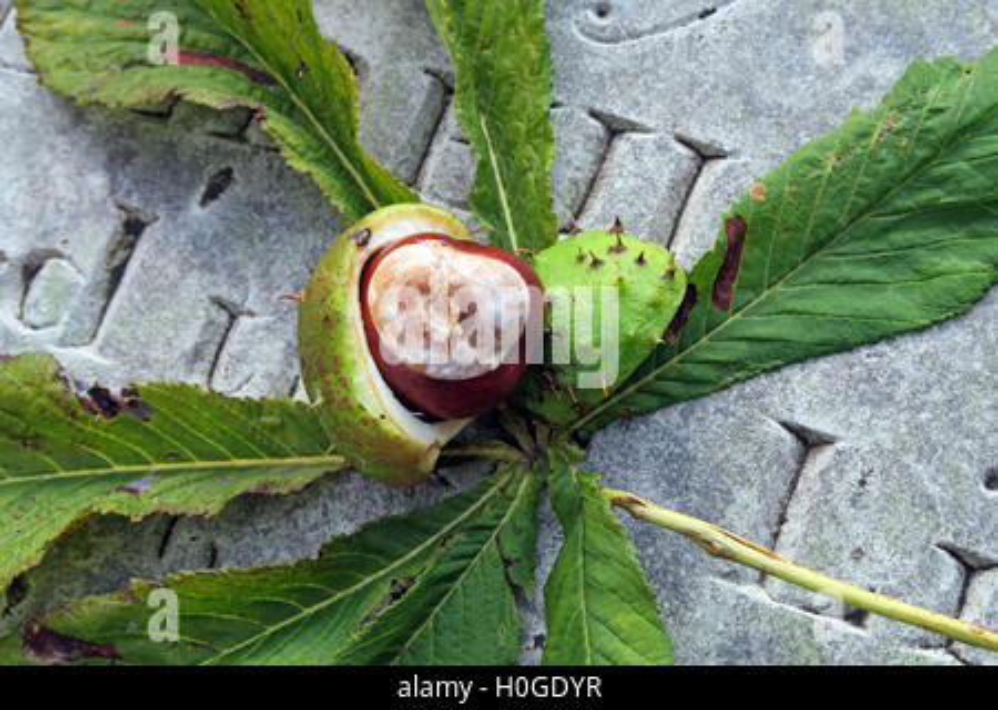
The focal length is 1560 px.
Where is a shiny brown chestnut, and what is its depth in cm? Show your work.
Position in the image: (449, 322)
Endpoints: (411, 236), (489, 409)
Apparent span = sqrt((489 - 411)**2 + (409 - 236)**2) = 190 px
Physical span ~ 3.5 cm
Depth = focal length * physical span / apparent span = 1560 * 3.5 / 190 = 28.7 cm
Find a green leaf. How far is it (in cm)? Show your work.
Position in the image: (597, 582)
Endpoints: (559, 447), (617, 664)
Apparent span = sqrt((617 - 559)**2 + (664 - 447)**2) = 225 px
Physical span ~ 4.3 cm
Depth = focal length * physical span / apparent span = 1560 * 4.3 / 225 = 29.8 cm
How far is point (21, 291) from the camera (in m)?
0.346
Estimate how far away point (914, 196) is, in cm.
30.0
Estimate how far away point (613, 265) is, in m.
0.286
